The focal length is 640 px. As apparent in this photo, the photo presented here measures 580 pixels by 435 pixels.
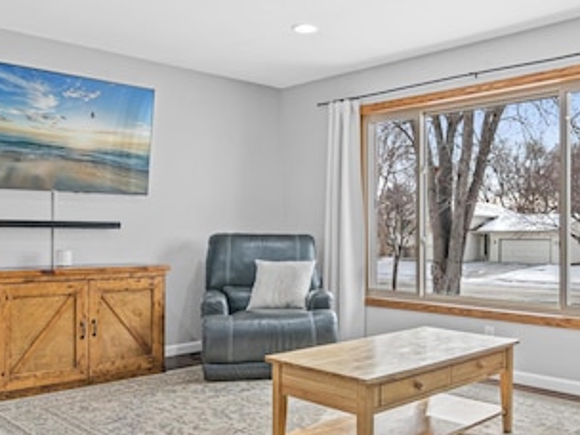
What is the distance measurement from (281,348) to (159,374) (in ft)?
3.12

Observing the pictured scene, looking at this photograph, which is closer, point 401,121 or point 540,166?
point 540,166

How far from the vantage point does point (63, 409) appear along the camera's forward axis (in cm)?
385

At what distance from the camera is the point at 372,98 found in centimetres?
541

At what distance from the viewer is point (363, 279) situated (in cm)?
540

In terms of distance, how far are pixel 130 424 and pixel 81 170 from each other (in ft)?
7.11

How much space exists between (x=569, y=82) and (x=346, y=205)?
2030 millimetres

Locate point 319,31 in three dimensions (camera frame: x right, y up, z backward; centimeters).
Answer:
(22, 129, -447)

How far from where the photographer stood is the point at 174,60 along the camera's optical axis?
5.33 metres

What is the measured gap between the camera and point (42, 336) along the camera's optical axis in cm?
430

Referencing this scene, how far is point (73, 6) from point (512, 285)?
11.5 feet

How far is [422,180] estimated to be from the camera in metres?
5.19

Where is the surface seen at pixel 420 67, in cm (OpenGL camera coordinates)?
(105, 119, -506)

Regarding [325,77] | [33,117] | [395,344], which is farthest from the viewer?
[325,77]

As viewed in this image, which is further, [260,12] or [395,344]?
[260,12]

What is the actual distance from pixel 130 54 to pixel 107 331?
7.10 ft

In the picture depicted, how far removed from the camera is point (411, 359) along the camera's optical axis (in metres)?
2.85

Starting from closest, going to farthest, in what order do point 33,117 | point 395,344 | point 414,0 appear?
point 395,344 → point 414,0 → point 33,117

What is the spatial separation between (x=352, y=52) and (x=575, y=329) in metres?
2.62

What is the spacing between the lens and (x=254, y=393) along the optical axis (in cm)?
409

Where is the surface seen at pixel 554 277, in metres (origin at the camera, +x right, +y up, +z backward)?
(1.86, -0.42, -4.34)

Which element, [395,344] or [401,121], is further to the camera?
[401,121]

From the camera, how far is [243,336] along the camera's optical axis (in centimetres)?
441
